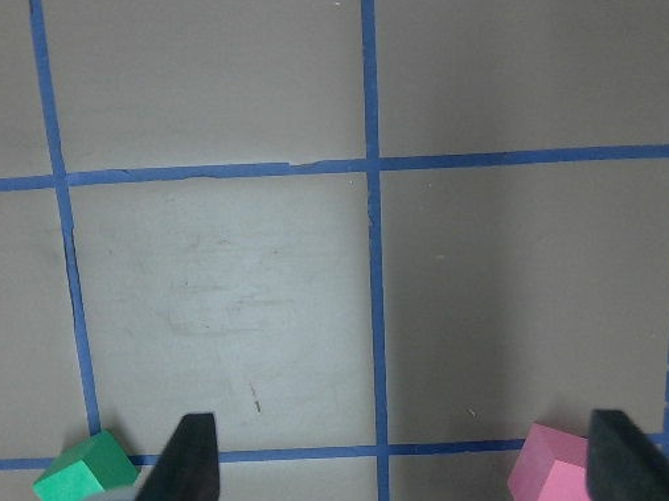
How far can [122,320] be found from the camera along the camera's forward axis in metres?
0.503

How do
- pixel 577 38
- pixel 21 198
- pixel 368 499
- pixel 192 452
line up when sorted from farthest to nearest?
pixel 368 499 > pixel 21 198 > pixel 577 38 > pixel 192 452

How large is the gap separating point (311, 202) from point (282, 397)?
0.535 feet

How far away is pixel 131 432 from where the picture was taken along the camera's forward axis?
1.709ft

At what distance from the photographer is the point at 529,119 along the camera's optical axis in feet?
1.514

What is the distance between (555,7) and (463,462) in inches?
14.38

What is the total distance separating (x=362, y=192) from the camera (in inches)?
18.76

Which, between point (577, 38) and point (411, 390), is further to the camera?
point (411, 390)

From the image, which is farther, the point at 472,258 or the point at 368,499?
the point at 368,499

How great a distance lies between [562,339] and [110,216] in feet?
1.218

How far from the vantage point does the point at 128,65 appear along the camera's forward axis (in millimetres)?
466

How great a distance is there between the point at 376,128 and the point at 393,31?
0.070 metres

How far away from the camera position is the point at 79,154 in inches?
18.86

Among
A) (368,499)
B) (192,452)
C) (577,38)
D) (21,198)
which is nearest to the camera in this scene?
(192,452)

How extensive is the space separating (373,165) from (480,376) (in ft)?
0.630

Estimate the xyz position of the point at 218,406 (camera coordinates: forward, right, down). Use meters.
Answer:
(0.514, -0.096, 0.130)

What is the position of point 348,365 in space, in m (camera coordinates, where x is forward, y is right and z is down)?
(0.503, 0.011, 0.094)

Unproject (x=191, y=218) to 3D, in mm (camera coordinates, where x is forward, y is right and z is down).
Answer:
(485, -111, -24)

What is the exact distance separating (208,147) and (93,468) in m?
0.263

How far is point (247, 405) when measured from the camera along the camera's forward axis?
1.681 ft

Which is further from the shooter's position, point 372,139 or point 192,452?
point 372,139

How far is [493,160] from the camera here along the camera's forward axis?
0.468 metres

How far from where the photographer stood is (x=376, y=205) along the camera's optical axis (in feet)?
1.568
